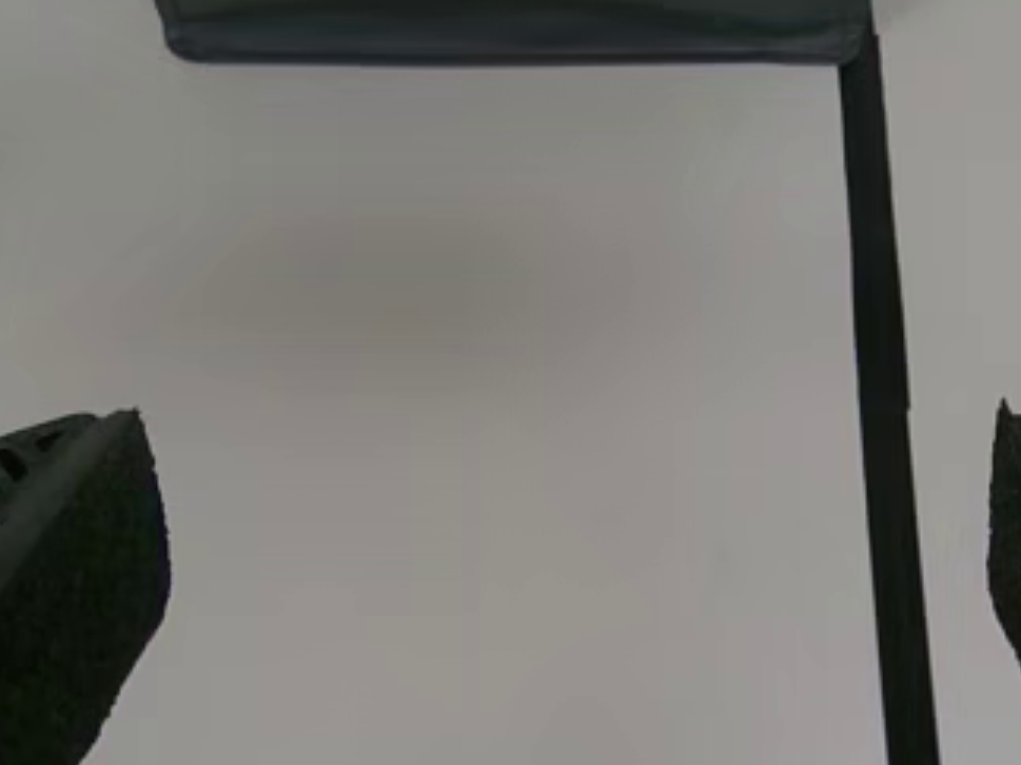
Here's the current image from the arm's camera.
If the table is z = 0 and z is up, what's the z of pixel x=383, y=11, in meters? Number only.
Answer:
0.029
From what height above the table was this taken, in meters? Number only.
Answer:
0.432
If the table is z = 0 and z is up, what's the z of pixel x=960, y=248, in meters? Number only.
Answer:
0.000
